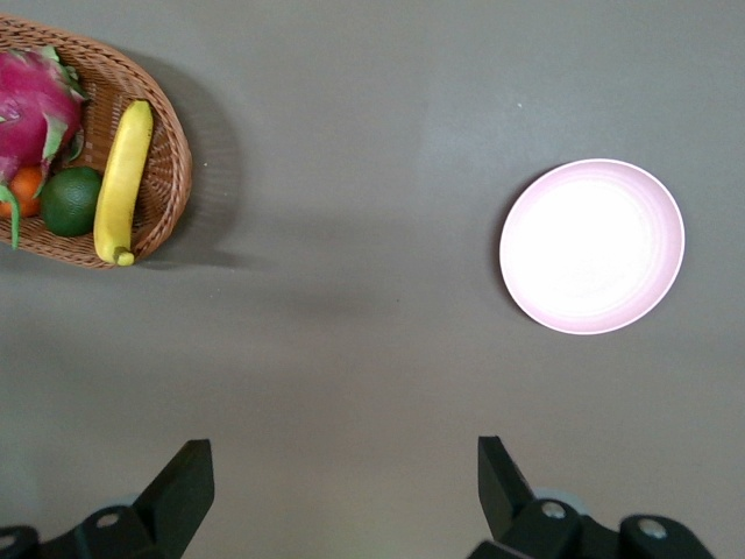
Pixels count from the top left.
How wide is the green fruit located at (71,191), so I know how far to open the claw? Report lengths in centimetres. 5.9 centimetres
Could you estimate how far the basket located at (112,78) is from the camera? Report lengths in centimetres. 50.3 centimetres
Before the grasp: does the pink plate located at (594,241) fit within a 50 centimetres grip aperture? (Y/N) Y
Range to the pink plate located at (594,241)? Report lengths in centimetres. 51.3 centimetres
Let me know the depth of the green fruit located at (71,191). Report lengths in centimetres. 49.5 centimetres
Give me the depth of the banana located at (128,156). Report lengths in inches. 19.8 inches
